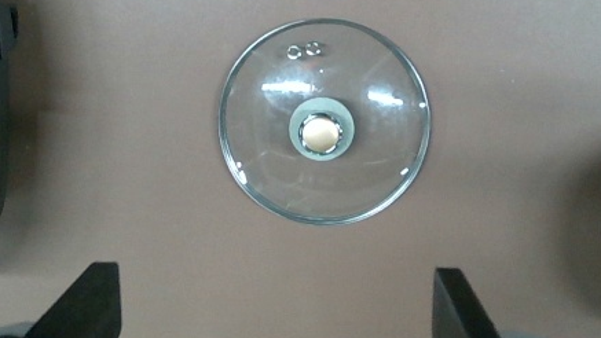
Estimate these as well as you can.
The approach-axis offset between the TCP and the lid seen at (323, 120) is 39.0 cm.
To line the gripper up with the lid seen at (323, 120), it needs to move 2.3 cm to the right.
